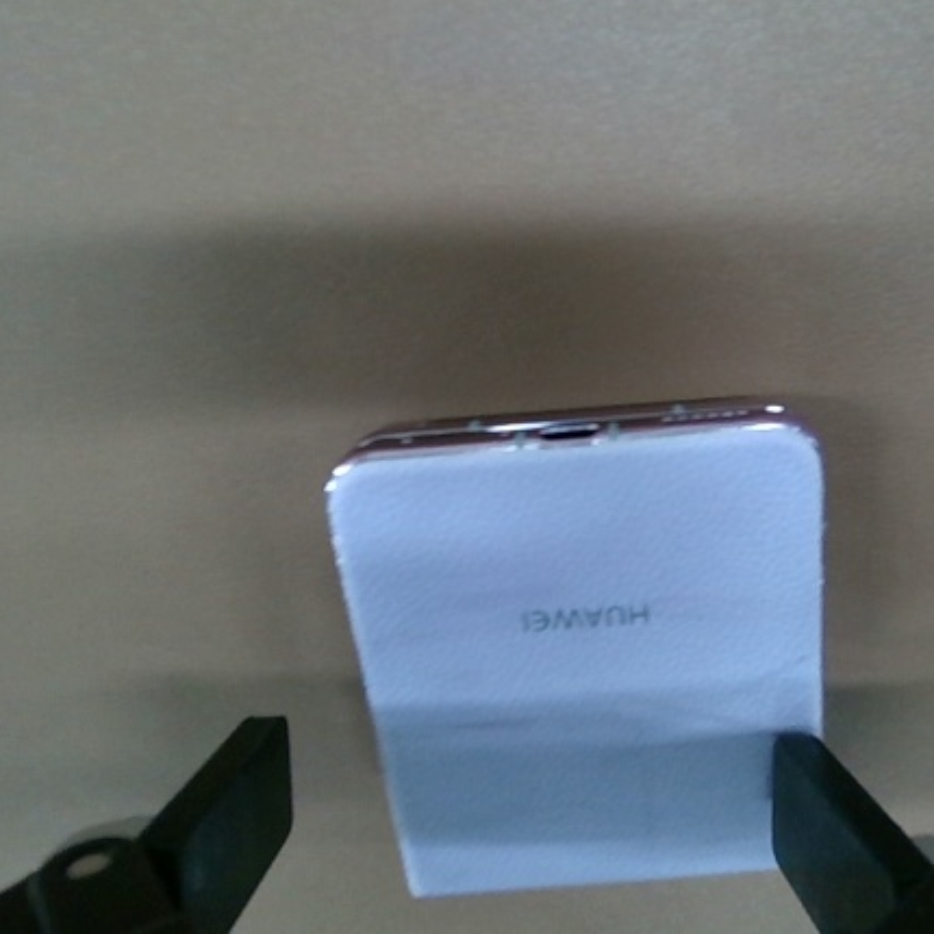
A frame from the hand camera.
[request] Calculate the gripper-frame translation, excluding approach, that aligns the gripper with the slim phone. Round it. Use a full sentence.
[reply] The in-plane displacement between the gripper axis and the slim phone amounts to 0.01 m right and 0.04 m up.
